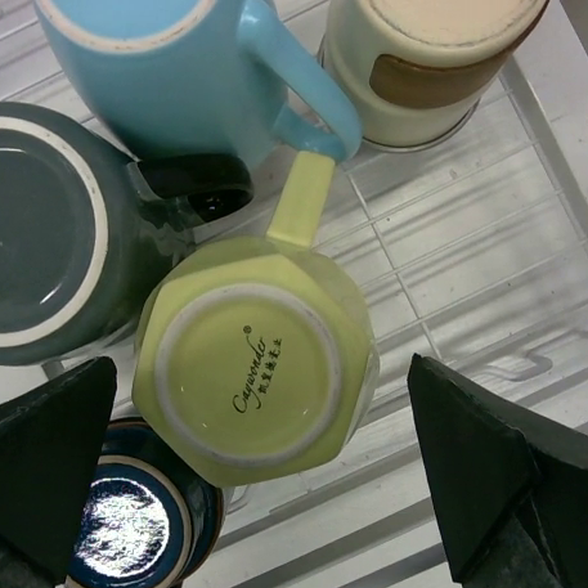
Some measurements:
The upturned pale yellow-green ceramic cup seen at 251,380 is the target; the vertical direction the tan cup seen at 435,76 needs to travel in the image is down.
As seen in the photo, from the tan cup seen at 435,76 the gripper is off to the left.
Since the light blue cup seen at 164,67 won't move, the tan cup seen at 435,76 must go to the left in the image to meet it.
